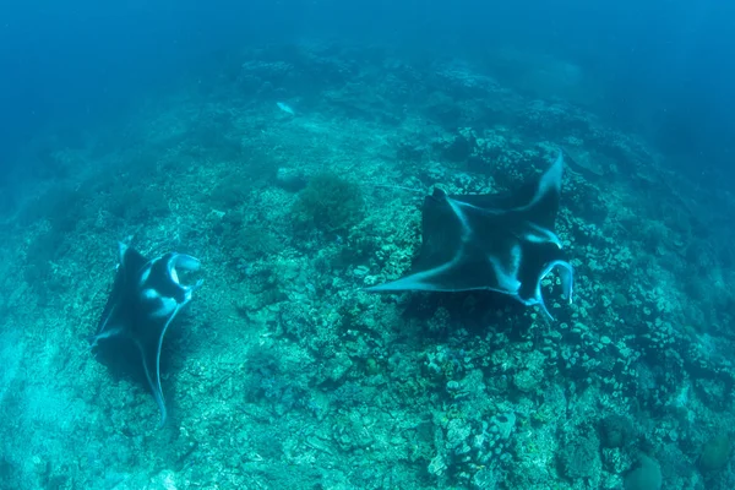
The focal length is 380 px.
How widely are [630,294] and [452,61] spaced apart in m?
21.8

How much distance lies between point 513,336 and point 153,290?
15.3 feet

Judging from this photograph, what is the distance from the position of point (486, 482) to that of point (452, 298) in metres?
1.98

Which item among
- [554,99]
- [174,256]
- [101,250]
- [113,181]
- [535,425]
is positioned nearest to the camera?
[535,425]

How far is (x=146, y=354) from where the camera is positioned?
4.54m

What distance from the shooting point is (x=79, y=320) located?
6984mm

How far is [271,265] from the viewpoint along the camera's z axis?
6.36 meters

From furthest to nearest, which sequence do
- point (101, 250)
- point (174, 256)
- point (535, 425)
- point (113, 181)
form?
point (113, 181)
point (101, 250)
point (174, 256)
point (535, 425)

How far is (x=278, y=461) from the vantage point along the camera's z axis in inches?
177

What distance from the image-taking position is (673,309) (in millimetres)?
8438

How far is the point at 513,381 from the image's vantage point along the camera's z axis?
4613 mm

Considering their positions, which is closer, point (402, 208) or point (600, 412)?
point (600, 412)

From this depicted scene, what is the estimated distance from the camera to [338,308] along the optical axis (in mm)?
5395

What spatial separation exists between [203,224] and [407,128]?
344 inches

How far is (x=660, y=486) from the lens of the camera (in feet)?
16.4

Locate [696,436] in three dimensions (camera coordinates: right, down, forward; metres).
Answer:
(5.06, 2.95, 5.92)

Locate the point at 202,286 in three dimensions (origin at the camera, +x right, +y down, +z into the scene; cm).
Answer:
(-273, 68, 637)

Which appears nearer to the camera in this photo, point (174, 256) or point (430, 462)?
point (430, 462)

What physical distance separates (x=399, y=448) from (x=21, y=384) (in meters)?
7.28

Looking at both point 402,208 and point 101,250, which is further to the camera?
point 101,250

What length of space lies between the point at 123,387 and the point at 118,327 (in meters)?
1.25

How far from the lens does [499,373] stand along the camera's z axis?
462 cm

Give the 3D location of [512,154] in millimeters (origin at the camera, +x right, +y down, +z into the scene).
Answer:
(3195, -1982, 8461)
